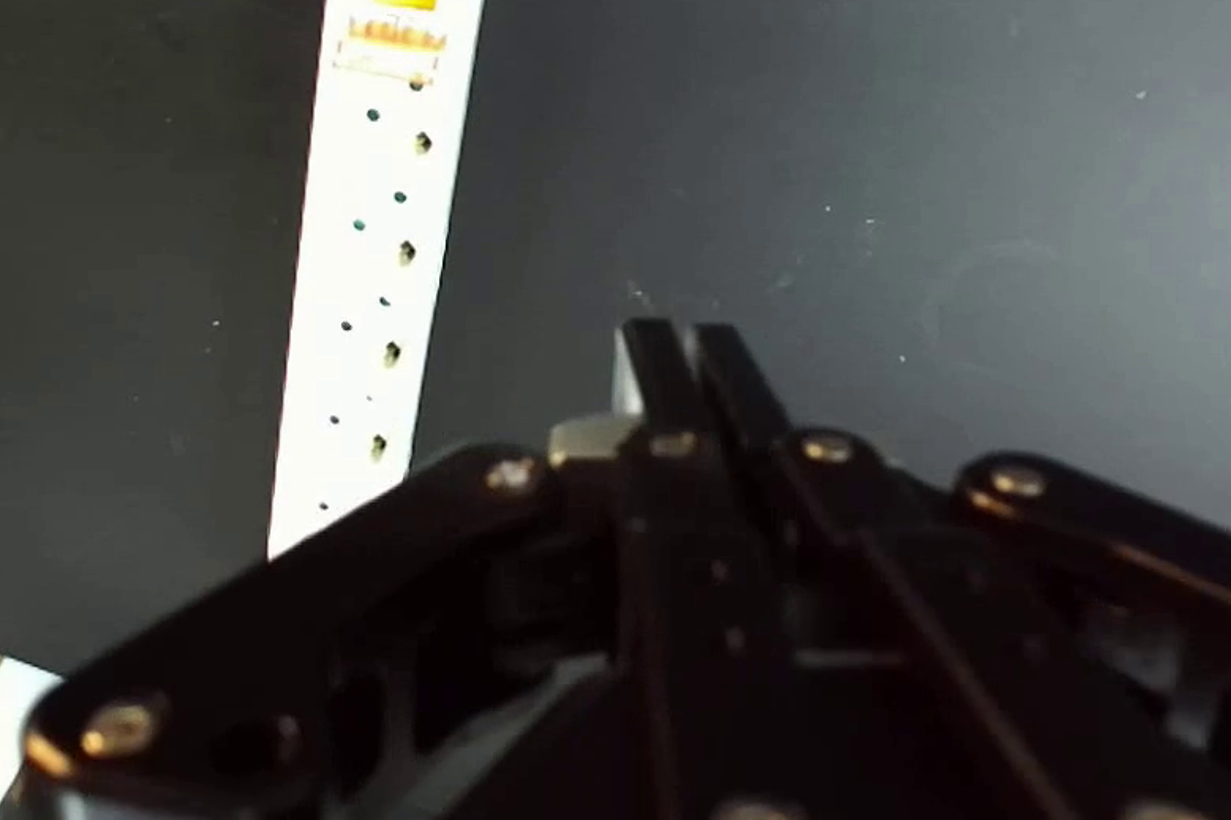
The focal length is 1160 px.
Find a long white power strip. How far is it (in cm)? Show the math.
Pixel: (364, 174)
Edges: (312, 120), (462, 136)
Apparent size = sqrt((462 - 312)**2 + (136 - 120)**2) = 151 px
Physical size ~ 5.3 cm
Depth = focal length * physical size / apparent size = 1160 * 5.3 / 151 = 40.7 cm
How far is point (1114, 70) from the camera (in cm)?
40.4
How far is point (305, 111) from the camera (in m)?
0.433
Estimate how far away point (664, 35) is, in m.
0.410
